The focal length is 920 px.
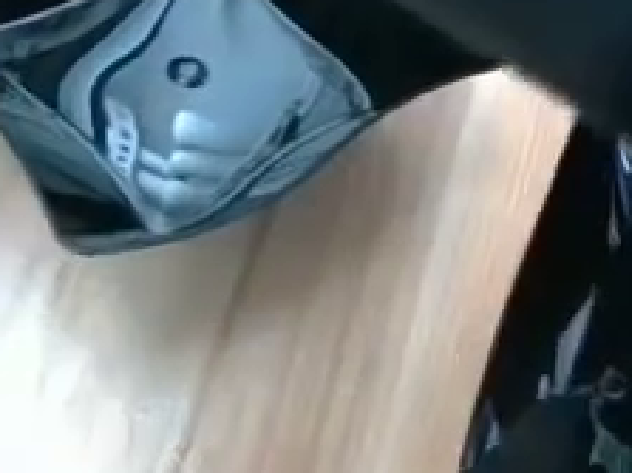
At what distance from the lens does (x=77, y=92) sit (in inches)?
7.32

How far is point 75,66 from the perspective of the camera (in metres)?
0.188

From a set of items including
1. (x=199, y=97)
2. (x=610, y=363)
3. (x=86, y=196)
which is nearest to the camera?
(x=610, y=363)

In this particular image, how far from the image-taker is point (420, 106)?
0.199 metres

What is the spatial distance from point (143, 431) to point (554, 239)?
0.079 m

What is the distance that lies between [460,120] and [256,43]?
0.145ft

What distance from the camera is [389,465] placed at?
0.163m

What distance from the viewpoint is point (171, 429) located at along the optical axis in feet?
0.534

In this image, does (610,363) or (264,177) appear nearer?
(610,363)

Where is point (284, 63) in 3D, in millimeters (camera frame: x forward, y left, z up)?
(195, 5, 35)

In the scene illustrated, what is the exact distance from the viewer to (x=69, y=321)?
0.557 feet

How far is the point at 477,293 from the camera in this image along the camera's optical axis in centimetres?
18.0

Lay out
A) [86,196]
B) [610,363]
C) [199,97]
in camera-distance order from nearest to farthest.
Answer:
[610,363]
[86,196]
[199,97]

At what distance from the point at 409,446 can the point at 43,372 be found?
0.202 feet

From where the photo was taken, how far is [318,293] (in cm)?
17.7

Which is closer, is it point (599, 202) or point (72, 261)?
point (599, 202)

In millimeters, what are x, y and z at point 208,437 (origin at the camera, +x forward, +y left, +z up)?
(163, 17, -34)

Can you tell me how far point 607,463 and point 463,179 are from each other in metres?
0.101

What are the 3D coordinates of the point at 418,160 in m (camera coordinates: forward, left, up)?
(0.193, -0.021, 0.016)

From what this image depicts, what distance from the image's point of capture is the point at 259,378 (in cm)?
16.8

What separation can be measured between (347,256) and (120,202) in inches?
1.61

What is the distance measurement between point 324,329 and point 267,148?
0.037 metres
